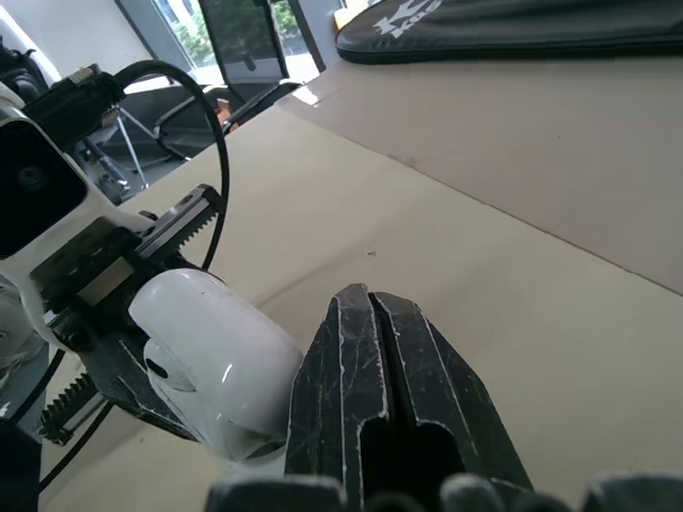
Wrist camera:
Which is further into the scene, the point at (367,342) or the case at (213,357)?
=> the case at (213,357)
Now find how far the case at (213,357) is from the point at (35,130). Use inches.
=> around 3.8 inches
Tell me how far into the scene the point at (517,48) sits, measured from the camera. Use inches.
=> around 17.0 inches
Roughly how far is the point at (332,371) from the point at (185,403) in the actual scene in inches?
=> around 2.6 inches
